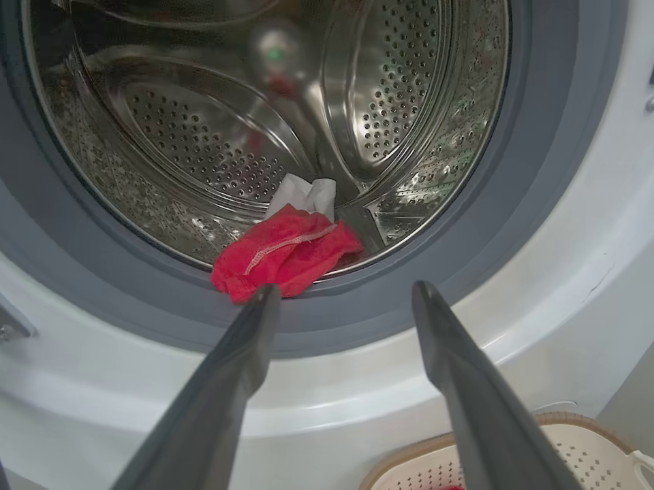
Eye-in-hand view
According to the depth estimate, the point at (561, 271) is 0.240 meters from the camera.
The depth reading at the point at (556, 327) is 0.258 meters.
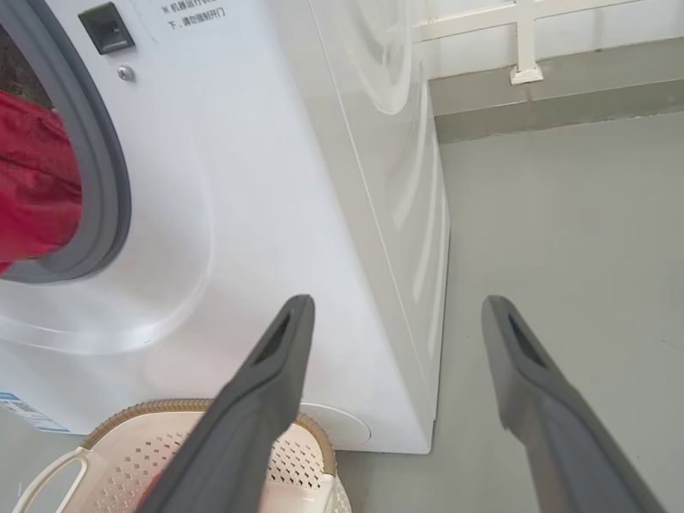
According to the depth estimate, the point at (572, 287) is 0.568 meters from the camera.
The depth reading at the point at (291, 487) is 0.473 meters.
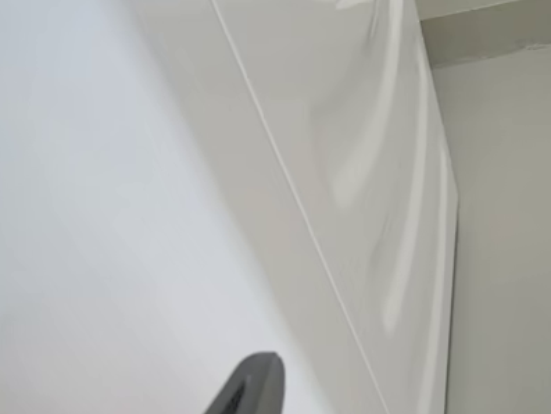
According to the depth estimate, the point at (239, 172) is 0.241 meters from the camera.
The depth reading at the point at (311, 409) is 0.291 meters.
